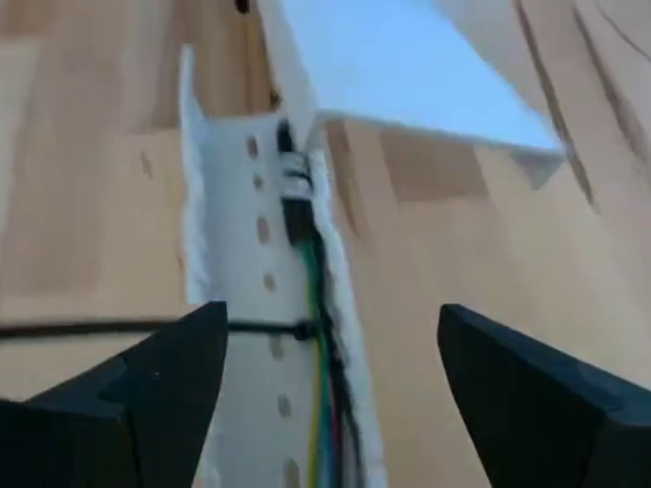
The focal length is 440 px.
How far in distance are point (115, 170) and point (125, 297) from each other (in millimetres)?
67

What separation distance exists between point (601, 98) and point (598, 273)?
0.331 ft

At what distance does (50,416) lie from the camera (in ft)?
0.131

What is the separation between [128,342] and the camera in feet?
0.559

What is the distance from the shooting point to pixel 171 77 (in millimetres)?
232

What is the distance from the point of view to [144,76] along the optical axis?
0.232 m

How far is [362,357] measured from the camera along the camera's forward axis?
0.567 ft

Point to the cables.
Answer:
[316,293]

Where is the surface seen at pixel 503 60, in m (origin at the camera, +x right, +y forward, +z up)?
(0.096, 0.245, 0.100)

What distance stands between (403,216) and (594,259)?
8.3 centimetres

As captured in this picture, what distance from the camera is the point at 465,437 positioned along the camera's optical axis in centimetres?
16.2

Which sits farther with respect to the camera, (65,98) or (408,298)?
(65,98)

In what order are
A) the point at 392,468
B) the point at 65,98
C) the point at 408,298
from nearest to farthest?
the point at 392,468
the point at 408,298
the point at 65,98

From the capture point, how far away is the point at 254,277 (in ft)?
0.607

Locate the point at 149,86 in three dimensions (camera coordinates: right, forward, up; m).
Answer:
(-0.094, 0.229, 0.085)

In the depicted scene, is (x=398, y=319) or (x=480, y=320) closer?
(x=480, y=320)

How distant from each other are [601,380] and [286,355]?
0.393ft

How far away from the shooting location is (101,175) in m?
0.204
